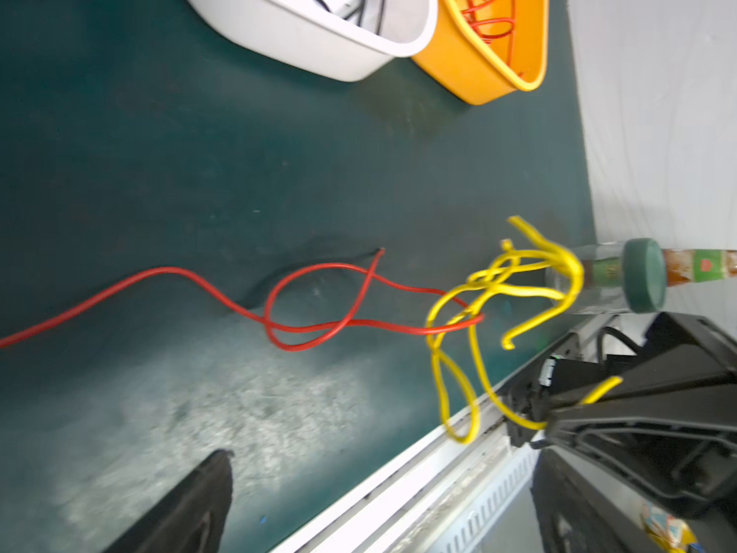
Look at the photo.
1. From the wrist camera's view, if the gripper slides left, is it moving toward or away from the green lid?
away from
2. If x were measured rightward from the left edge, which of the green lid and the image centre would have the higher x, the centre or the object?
the object
